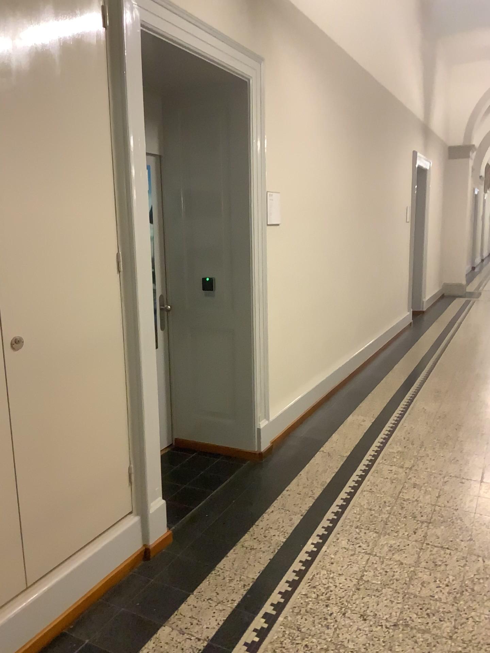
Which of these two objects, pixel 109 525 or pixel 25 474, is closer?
pixel 25 474

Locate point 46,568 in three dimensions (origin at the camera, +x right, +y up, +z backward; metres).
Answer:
(-0.74, -0.93, -2.02)

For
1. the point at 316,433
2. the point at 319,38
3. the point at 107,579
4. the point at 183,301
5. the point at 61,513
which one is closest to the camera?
the point at 61,513

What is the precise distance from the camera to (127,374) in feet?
7.79

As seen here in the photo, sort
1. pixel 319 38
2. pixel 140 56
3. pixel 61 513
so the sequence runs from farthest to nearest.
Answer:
pixel 319 38, pixel 140 56, pixel 61 513

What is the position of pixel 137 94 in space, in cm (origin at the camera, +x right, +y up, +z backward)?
(-44, 93, -225)

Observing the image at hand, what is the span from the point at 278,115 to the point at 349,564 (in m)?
2.77

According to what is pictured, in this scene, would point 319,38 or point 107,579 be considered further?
point 319,38

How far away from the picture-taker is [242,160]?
129 inches

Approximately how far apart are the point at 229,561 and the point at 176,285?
6.01 feet

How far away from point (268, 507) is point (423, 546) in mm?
814

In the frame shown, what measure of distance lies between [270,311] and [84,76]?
6.82 feet

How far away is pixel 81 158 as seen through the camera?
2.06 meters

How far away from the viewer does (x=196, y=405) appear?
3.74 metres

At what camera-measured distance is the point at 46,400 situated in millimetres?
1969

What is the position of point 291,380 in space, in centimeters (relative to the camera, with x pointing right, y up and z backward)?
(36, -47, -416)

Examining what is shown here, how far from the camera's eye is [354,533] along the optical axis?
268 centimetres

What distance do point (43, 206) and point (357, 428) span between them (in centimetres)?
292

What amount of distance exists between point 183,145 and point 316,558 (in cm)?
251

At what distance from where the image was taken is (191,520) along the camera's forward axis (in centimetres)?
283

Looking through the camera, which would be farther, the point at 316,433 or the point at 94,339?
the point at 316,433

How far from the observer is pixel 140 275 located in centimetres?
234

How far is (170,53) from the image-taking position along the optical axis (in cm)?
264
